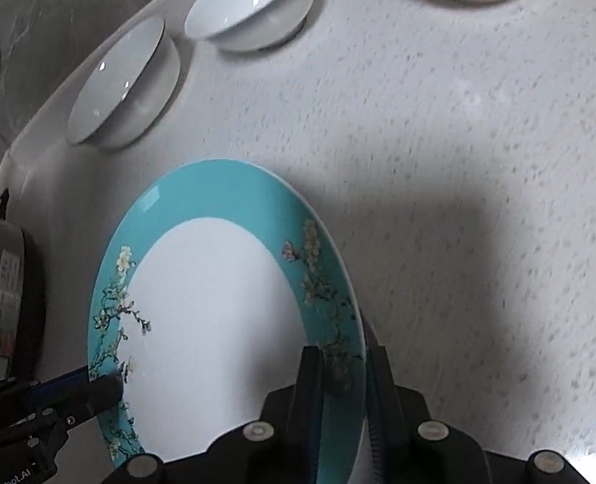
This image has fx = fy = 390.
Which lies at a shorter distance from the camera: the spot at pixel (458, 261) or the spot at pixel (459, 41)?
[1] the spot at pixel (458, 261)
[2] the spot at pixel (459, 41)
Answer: [1] the spot at pixel (458, 261)
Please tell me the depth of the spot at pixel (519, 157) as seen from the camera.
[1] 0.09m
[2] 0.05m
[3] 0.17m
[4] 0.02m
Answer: [3] 0.17m
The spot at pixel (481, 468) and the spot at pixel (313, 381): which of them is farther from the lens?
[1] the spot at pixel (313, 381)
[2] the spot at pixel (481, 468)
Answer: [1] the spot at pixel (313, 381)
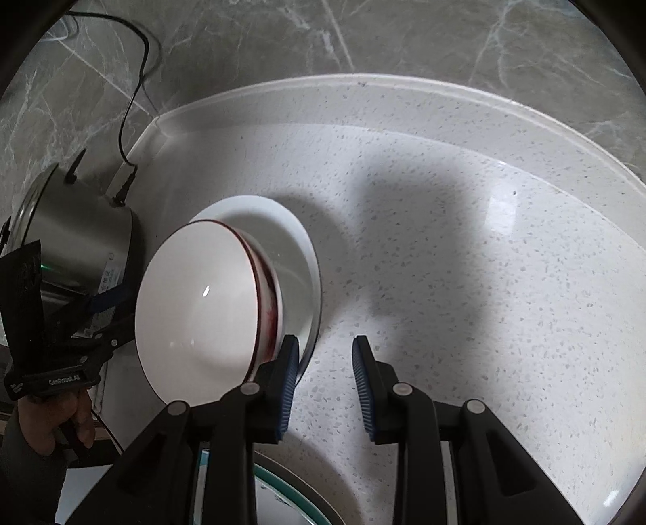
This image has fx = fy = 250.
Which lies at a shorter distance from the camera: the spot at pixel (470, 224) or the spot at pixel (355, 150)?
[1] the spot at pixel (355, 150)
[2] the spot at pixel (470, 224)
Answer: [2] the spot at pixel (470, 224)
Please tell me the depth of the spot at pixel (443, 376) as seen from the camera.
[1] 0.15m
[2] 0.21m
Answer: [1] 0.15m
